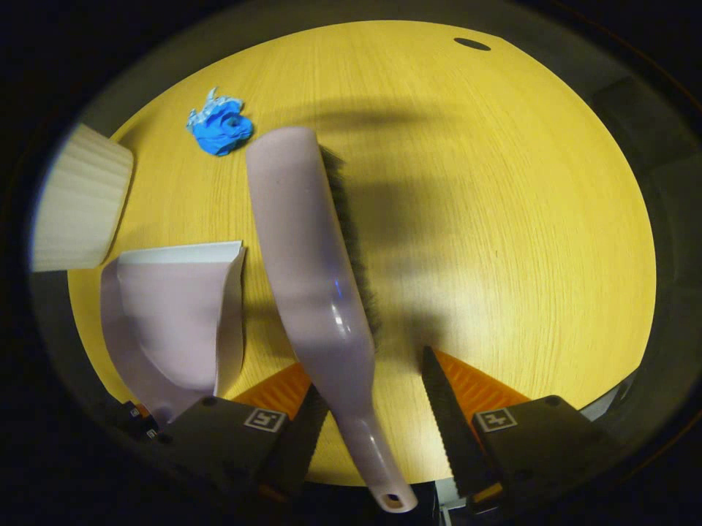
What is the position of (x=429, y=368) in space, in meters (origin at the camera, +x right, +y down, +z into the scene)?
(0.044, 0.070, 0.117)

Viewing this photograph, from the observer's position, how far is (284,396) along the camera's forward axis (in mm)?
92

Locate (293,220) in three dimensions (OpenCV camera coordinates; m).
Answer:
(-0.023, -0.019, 0.092)

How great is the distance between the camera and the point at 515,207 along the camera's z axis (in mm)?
123

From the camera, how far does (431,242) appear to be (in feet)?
0.438

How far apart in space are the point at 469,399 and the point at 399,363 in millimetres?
61

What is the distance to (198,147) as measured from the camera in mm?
163

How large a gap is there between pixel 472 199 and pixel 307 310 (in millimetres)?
121

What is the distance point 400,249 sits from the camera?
0.137 meters

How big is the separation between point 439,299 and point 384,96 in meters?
0.180

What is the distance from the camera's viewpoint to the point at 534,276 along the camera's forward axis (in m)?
0.120

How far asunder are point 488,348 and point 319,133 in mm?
208

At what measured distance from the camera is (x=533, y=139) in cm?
12.0

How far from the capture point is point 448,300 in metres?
0.131

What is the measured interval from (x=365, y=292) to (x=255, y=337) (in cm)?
8.7

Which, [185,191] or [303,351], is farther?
[185,191]

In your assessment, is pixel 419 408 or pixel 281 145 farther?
pixel 419 408

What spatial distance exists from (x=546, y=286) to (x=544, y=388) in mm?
102

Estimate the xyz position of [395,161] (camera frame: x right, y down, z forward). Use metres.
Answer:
(0.028, -0.075, 0.137)

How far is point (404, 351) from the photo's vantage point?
0.134m
